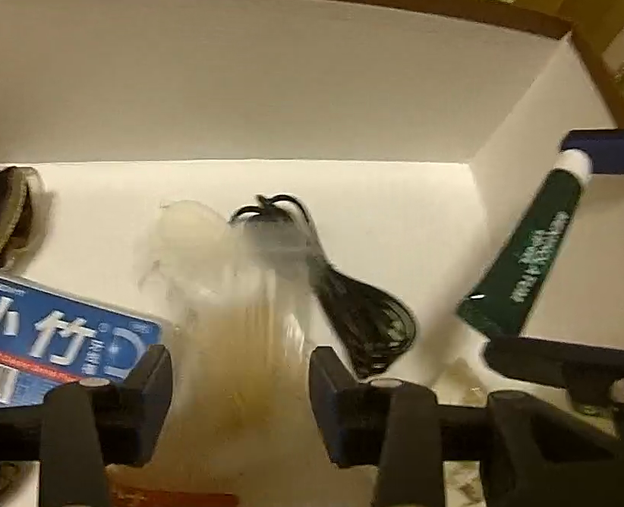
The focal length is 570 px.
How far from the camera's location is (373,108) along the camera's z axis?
0.26 m

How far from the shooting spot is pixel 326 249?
26.9cm

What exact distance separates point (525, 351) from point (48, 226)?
20.1cm

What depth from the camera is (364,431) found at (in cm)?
10.4

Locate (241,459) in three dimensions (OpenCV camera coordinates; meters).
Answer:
(-0.026, 0.082, 0.212)

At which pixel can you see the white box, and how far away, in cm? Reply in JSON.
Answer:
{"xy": [135, 78], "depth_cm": 21.0}

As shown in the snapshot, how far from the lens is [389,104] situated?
25.6 cm

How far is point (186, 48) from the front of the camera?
0.20 metres

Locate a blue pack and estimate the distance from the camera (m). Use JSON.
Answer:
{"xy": [48, 340], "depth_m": 0.185}

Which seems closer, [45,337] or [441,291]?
[45,337]

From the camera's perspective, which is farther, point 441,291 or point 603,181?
point 441,291

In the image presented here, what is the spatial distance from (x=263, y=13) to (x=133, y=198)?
108 millimetres

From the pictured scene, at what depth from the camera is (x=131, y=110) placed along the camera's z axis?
227 mm

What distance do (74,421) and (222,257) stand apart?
15.7 cm

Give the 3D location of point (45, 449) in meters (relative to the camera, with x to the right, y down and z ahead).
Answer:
(-0.038, 0.030, 0.073)

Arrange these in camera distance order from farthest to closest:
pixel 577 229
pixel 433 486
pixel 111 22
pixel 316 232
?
pixel 316 232 → pixel 577 229 → pixel 111 22 → pixel 433 486

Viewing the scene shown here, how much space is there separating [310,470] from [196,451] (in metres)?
0.05

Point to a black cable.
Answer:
(348, 298)

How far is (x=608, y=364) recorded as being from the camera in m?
0.14

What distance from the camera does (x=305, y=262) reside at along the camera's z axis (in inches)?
9.68
